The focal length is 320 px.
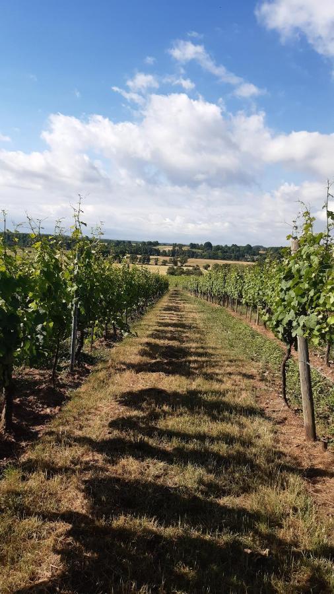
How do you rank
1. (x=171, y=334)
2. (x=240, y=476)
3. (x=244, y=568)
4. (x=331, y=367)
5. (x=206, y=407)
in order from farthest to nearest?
(x=171, y=334), (x=331, y=367), (x=206, y=407), (x=240, y=476), (x=244, y=568)

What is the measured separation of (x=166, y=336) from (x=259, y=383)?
260 inches

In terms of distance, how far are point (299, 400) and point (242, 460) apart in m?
3.43

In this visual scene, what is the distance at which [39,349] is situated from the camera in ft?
21.9

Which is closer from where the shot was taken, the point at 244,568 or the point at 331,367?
the point at 244,568

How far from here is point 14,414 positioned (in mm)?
6121

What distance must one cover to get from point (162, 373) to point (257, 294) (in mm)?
12758

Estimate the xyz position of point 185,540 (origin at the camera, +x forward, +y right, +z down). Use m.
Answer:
(3.45, 0.20, 2.61)

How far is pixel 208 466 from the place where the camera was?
477cm

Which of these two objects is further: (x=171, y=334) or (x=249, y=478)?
(x=171, y=334)

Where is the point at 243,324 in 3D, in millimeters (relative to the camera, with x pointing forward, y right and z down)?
(20984, 5011, 1785)

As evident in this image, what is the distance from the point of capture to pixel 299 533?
361 cm

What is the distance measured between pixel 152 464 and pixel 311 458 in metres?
2.64

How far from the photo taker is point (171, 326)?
18.2 m

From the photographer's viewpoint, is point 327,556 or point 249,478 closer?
point 327,556

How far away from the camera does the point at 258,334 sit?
16.9m

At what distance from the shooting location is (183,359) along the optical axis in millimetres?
11234

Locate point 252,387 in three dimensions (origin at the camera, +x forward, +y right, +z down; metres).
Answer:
(8.58, 2.28, 2.42)

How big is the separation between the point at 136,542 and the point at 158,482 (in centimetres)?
102

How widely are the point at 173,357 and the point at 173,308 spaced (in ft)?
56.7

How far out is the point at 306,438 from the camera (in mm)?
5902

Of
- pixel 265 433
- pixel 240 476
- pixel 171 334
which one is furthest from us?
pixel 171 334

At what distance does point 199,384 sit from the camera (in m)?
8.55
